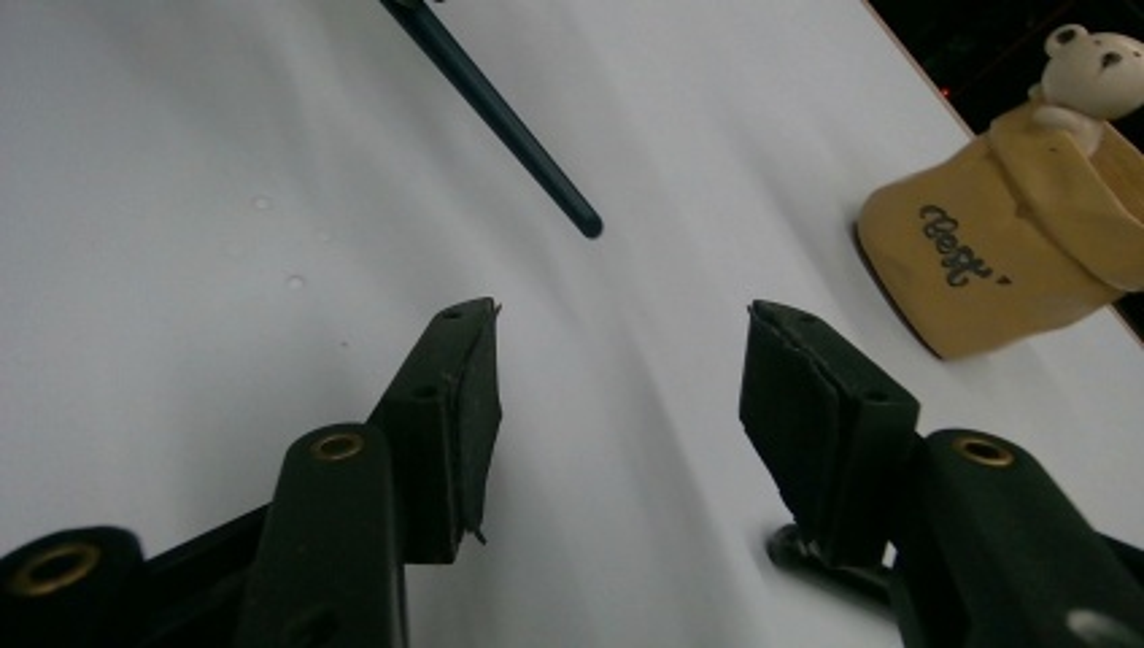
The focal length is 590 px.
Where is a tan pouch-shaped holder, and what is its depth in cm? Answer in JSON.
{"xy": [1002, 236], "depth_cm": 19.8}
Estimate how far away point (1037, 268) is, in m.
0.194
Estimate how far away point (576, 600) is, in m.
0.120
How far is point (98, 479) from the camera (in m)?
0.096
